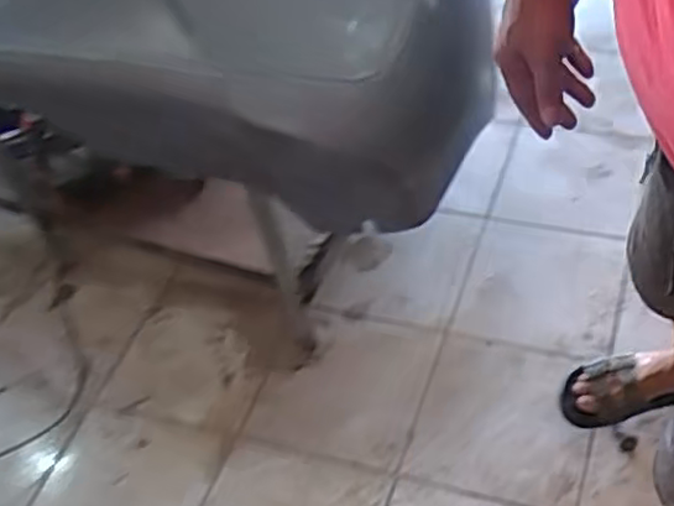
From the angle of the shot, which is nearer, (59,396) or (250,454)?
(250,454)

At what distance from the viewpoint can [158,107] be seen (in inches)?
50.36

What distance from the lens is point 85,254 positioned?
5.981 ft

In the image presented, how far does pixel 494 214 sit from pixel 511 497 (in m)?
0.629

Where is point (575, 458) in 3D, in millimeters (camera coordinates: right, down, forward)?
(389, 333, 1262)

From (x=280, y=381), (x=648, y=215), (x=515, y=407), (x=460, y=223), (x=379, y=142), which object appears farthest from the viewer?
(x=460, y=223)

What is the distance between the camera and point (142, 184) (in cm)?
163.8

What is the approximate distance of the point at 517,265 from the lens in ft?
5.137

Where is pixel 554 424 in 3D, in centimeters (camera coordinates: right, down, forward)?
(36.7, 28.9, 131.2)

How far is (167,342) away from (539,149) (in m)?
0.866

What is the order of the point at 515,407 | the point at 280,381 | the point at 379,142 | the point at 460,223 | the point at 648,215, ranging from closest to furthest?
the point at 648,215 < the point at 379,142 < the point at 515,407 < the point at 280,381 < the point at 460,223

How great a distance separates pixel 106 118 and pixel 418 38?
1.728 ft

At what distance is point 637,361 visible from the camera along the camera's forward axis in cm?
123.4

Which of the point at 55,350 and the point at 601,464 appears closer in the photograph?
the point at 601,464

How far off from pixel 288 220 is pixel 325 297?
26.4 centimetres

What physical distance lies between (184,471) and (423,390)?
16.97 inches

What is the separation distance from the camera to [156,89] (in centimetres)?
126.1

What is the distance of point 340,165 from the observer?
3.801 ft

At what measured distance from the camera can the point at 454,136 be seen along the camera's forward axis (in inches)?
46.96

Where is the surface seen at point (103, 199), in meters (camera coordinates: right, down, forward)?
(-0.451, -0.102, 1.652)

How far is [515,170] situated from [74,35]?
0.889 metres

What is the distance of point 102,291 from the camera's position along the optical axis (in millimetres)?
1743

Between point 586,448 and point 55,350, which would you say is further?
point 55,350
